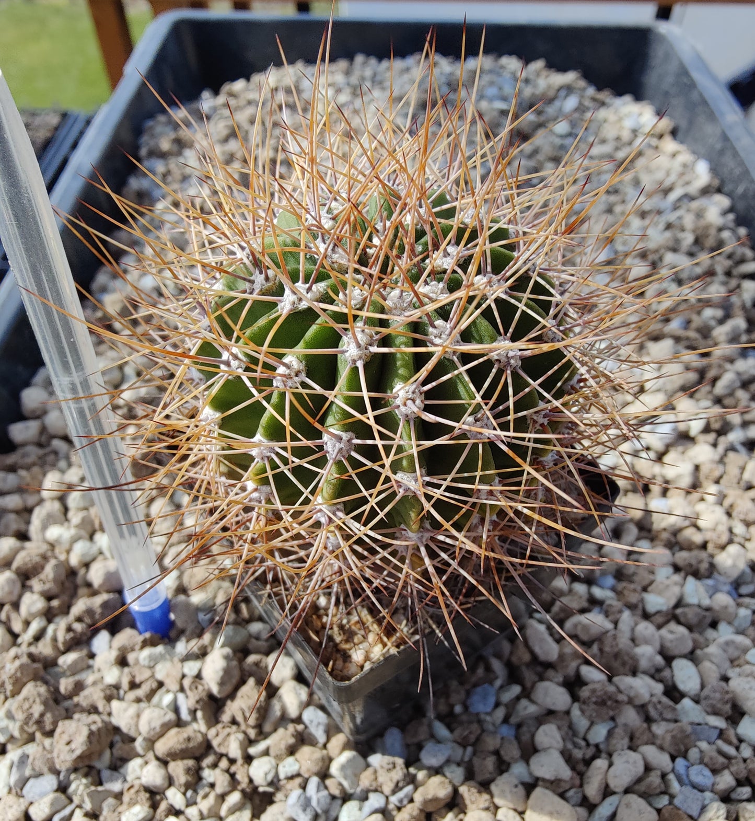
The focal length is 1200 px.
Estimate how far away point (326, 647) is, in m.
0.233
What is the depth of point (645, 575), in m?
0.273
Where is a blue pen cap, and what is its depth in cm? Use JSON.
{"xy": [152, 612], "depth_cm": 25.4}
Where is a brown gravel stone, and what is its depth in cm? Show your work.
Pixel: (80, 740)
Opposite edges: (54, 759), (107, 721)
Span in pixels = sqrt((107 - 54)^2 + (759 - 721)^2) = 65 px
Physical span: about 1.3 cm
Depth = focal length * physical span / span in pixels = 1200 * 1.3 / 65 = 24.0 cm
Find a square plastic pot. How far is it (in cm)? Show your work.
Pixel: (405, 665)
Opposite edges: (324, 702), (617, 495)
Span in pixels = sqrt((617 - 324)^2 + (702 - 495)^2) = 359 px
Physical span: about 7.0 cm
Depth = focal length * physical span / span in pixels = 1200 * 7.0 / 359 = 23.4 cm
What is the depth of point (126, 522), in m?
0.235
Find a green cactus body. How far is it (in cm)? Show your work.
Pixel: (386, 365)
Opposite edges: (199, 368), (573, 368)
Span in pixels = 573 - 199 = 374 px
Physical span: about 6.3 cm
Depth = focal length * physical span / span in pixels = 1200 * 6.3 / 374 = 20.2 cm
